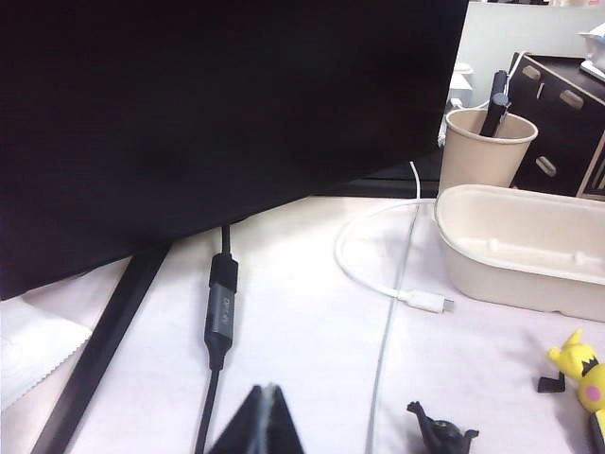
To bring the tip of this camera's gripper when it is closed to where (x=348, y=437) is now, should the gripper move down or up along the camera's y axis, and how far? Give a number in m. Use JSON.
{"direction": "down", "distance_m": 0.073}

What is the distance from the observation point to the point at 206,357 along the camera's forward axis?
0.871 ft

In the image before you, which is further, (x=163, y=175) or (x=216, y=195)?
(x=216, y=195)

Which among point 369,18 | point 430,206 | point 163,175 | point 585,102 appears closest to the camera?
point 163,175

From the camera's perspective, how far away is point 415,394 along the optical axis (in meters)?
0.250

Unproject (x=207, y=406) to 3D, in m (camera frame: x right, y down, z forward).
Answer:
(-0.057, 0.098, 0.237)

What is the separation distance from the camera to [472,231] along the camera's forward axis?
1.222 ft

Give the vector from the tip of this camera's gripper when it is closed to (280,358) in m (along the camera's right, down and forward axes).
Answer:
(-0.010, 0.043, 0.172)

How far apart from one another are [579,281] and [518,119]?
0.166 meters

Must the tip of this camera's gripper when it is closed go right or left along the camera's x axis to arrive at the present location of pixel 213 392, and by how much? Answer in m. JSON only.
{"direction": "left", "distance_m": 0.046}

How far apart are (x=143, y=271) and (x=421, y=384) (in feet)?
0.695

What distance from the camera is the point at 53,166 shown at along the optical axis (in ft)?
0.738

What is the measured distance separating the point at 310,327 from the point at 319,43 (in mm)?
186

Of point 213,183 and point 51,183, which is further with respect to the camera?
point 213,183

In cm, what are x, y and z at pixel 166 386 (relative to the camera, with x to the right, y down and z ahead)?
(-8.3, 9.1, 24.8)

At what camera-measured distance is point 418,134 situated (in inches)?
14.93

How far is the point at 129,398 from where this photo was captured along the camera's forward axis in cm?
24.1

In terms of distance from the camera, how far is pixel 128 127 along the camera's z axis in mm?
236

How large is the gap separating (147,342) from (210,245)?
10.6cm

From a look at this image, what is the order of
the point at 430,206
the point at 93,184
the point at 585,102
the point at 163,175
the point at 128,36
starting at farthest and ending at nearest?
the point at 430,206 → the point at 585,102 → the point at 163,175 → the point at 93,184 → the point at 128,36

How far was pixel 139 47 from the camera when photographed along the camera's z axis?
0.217 metres

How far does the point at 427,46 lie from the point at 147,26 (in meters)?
0.208

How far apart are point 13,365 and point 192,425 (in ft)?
0.381

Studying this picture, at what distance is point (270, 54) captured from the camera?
26.0 centimetres

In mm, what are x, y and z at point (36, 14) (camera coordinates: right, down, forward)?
(-120, -93, 187)

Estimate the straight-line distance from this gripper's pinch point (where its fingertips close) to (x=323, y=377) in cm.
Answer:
17.1

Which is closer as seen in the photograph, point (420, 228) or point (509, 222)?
point (509, 222)
